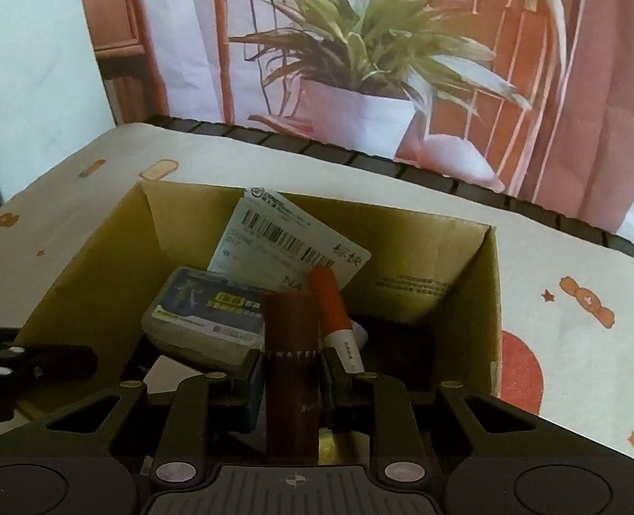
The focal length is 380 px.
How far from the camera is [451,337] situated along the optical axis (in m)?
0.192

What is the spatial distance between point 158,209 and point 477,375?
0.661 feet

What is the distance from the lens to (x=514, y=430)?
0.070 m

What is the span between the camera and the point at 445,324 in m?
0.207

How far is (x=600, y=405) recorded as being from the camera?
0.204m

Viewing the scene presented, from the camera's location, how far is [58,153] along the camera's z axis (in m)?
1.131

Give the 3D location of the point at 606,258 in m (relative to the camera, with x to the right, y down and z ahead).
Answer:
(0.289, -0.001, 0.308)

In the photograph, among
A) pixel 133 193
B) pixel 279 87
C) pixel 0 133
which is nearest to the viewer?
pixel 133 193

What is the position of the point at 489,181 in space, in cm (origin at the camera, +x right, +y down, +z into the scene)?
(19.2, -8.4, 39.8)

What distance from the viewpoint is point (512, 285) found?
11.40 inches

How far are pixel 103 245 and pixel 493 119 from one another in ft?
1.191

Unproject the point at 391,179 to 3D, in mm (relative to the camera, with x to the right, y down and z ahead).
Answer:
(81, -84, 411)

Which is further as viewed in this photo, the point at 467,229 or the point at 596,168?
the point at 596,168

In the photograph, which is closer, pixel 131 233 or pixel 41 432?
pixel 41 432

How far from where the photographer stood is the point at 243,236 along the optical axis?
22.4 centimetres

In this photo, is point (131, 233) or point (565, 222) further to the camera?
point (565, 222)

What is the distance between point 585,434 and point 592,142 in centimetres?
27.0

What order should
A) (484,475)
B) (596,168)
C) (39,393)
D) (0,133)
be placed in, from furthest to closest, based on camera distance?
(0,133)
(596,168)
(39,393)
(484,475)

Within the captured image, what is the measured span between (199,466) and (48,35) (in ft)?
4.352

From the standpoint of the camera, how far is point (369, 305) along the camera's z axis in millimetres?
232

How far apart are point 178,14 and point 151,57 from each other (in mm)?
102

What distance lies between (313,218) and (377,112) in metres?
0.265

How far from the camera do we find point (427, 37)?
32.9 centimetres
